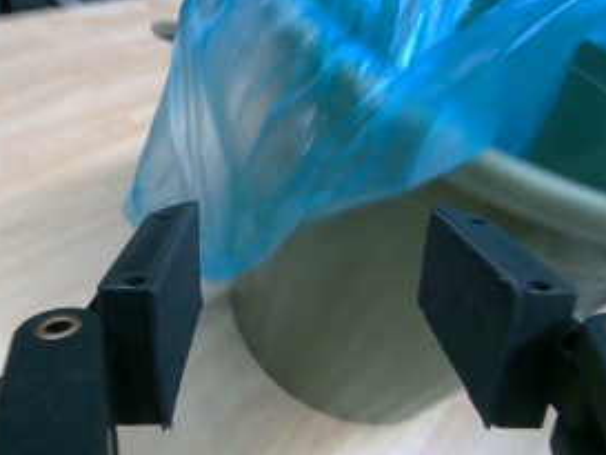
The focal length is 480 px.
[INFO] distance from camera to the point at (158, 409) (cm): 7.7
[INFO] larger camera distance the point at (263, 294) or the point at (549, 367): point at (263, 294)
[INFO] nearest to cam (the point at (18, 378)|the point at (487, 356)): point at (18, 378)
[INFO] the point at (123, 305) z-depth (cm): 7.2
[INFO] the point at (174, 9) distance to camera (cm): 56.1
[INFO] true distance the point at (158, 409) to the point at (263, 294) (cm): 18.0
